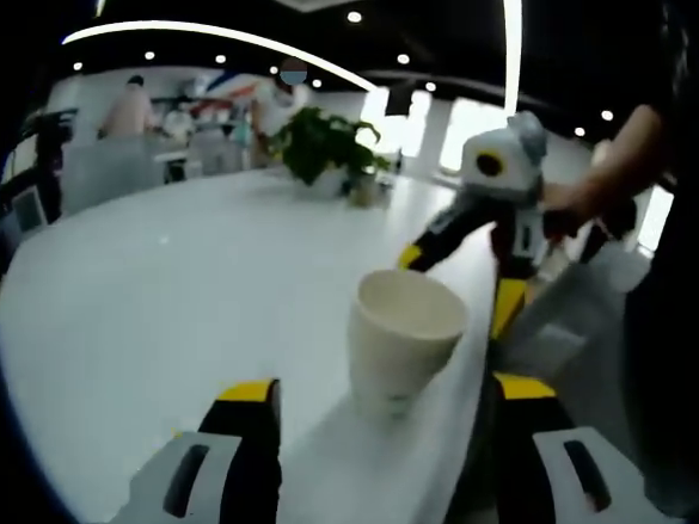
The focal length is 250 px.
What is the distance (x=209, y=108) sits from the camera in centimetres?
375.6

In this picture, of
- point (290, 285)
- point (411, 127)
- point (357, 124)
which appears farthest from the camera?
point (411, 127)

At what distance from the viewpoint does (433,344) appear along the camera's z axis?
12.2cm

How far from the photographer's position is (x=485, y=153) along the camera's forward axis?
18.0 cm

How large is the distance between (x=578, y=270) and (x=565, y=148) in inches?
224.62

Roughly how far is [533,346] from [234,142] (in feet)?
9.802

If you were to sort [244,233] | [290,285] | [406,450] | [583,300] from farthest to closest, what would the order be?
[244,233], [290,285], [583,300], [406,450]

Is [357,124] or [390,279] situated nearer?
[390,279]

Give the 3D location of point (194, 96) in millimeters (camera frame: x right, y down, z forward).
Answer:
(-3075, -3157, 3407)

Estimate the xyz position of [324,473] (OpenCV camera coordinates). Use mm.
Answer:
(-23, 149, 134)

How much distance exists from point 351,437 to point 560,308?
0.259m

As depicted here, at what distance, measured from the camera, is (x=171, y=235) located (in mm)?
434

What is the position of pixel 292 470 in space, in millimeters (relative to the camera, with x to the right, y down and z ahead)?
(-46, 146, 132)

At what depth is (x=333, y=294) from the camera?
1.124ft

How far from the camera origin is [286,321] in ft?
0.920

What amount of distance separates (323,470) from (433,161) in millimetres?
5533

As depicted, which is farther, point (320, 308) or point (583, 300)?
point (320, 308)

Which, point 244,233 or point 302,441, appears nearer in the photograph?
point 302,441

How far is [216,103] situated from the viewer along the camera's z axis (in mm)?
3828

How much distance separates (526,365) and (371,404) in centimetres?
18.0

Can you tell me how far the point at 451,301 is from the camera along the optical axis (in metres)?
0.156

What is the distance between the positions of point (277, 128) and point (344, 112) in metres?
4.813

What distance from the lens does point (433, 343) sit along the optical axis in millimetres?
121
